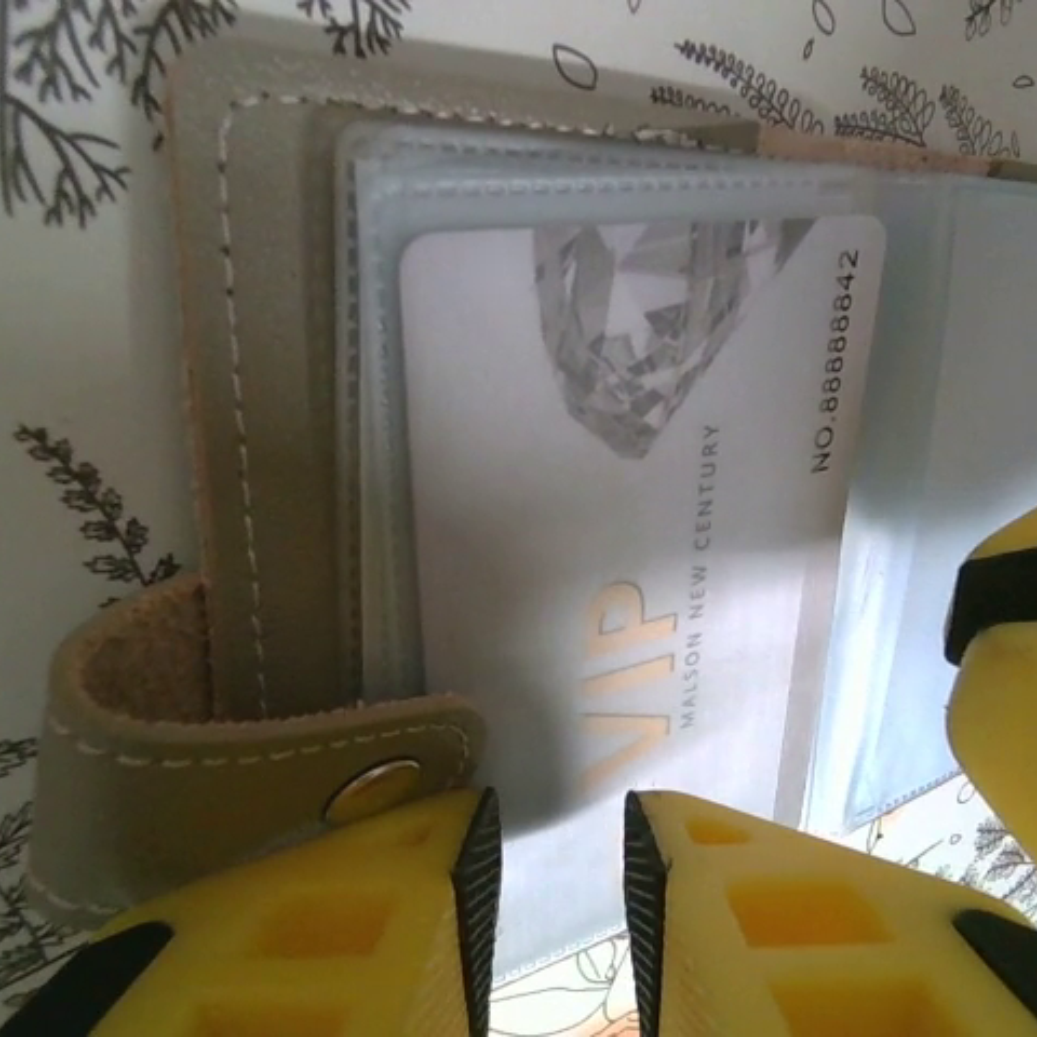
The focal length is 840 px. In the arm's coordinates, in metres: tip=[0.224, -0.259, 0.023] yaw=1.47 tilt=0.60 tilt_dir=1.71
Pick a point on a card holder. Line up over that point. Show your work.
Card holder: at (258, 433)
Spot straight below the gripper: (551, 818)
Offset right in the picture ≈ -0.026 m
Offset up in the picture ≈ 0.048 m
Picture right, in the arm's axes = (cos(yaw), sin(yaw)) = (cos(1.47), sin(1.47)) = (0.101, 0.995)
Picture up, in the arm's axes = (-sin(yaw), cos(yaw)) = (-0.995, 0.101)
Move = offset right × picture right + offset up × picture up = -0.026 × (0.101, 0.995) + 0.048 × (-0.995, 0.101) = (-0.050, -0.021) m
Goal = tip + move = (0.224, -0.259) + (-0.050, -0.021) = (0.174, -0.280) m
Distance to move = √((-0.050)² + (-0.021)²) = 0.054 m
Lined up before the move (within 0.02 m)? 0.054 ≥ 0.02, so no
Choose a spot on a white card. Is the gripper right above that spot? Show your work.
White card: at (603, 539)
Spot straight below the gripper: (551, 818)
Offset right in the picture ≈ 0.006 m
Offset up in the picture ≈ 0.033 m
Picture right, in the arm's axes = (cos(yaw), sin(yaw)) = (cos(1.47), sin(1.47)) = (0.101, 0.995)
Picture up, in the arm's axes = (-sin(yaw), cos(yaw)) = (-0.995, 0.101)
Move = offset right × picture right + offset up × picture up = 0.006 × (0.101, 0.995) + 0.033 × (-0.995, 0.101) = (-0.032, 0.009) m
Goal = tip + move = (0.224, -0.259) + (-0.032, 0.009) = (0.192, -0.250) m
Distance to move = √((-0.032)² + 0.009²) = 0.033 m
Lined up (within 0.02 m)? 0.033 ≥ 0.02, so no
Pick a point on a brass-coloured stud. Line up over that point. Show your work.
Brass-coloured stud: at (372, 791)
Spot straight below the gripper: (551, 818)
Offset right in the picture ≈ -0.022 m
Offset up in the picture ≈ 0.014 m
Picture right, in the arm's axes = (cos(yaw), sin(yaw)) = (cos(1.47), sin(1.47)) = (0.101, 0.995)
Picture up, in the arm's axes = (-sin(yaw), cos(yaw)) = (-0.995, 0.101)
Move = offset right × picture right + offset up × picture up = -0.022 × (0.101, 0.995) + 0.014 × (-0.995, 0.101) = (-0.016, -0.020) m
Goal = tip + move = (0.224, -0.259) + (-0.016, -0.020) = (0.208, -0.279) m
Distance to move = √((-0.016)² + (-0.020)²) = 0.026 m
Lined up before the move (within 0.02 m)? 0.026 ≥ 0.02, so no
